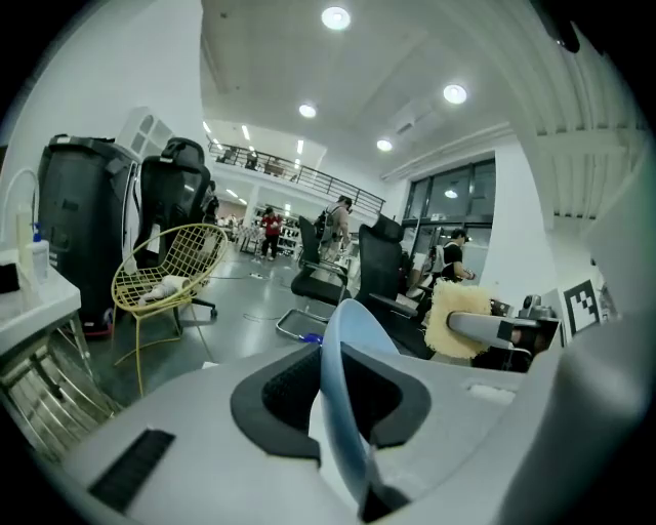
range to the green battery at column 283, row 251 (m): green battery not visible
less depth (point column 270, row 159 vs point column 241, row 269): point column 241, row 269
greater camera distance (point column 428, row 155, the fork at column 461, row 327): fork not found
